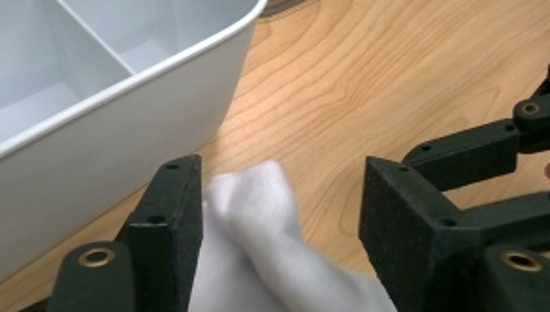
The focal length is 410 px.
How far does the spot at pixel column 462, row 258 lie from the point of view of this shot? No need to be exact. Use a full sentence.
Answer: The spot at pixel column 462, row 258 is at a depth of 3 inches.
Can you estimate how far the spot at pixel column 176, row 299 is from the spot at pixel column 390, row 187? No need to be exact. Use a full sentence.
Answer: In the real scene, the spot at pixel column 390, row 187 and the spot at pixel column 176, row 299 are separated by 2 inches, point to point.
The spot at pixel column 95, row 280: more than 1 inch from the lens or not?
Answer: Yes
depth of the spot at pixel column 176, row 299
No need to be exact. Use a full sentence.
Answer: From where the picture was taken, the spot at pixel column 176, row 299 is about 3 inches away.
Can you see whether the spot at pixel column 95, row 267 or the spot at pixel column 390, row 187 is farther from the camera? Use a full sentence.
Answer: Of the spot at pixel column 95, row 267 and the spot at pixel column 390, row 187, the more remote from the camera is the spot at pixel column 390, row 187.
